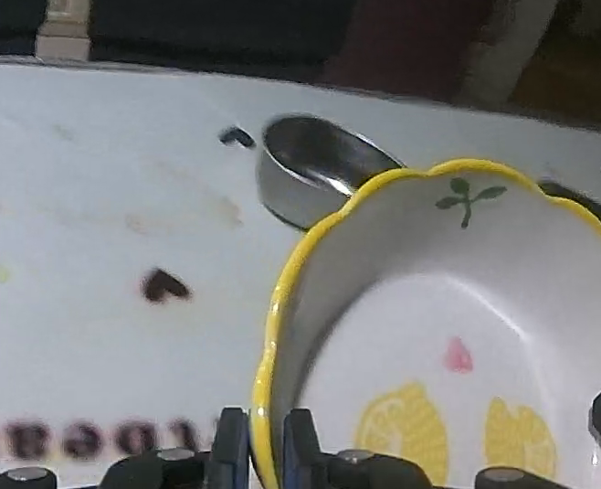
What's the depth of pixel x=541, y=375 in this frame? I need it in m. About 0.202 meters from the camera.
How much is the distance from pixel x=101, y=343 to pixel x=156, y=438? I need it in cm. ~6.2 centimeters
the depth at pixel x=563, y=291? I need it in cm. Approximately 20.3 centimeters.
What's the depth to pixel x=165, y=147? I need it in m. Its depth is about 0.480 meters.
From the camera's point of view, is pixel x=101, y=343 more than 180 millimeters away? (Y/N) Y
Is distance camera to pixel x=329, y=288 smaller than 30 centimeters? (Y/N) Y
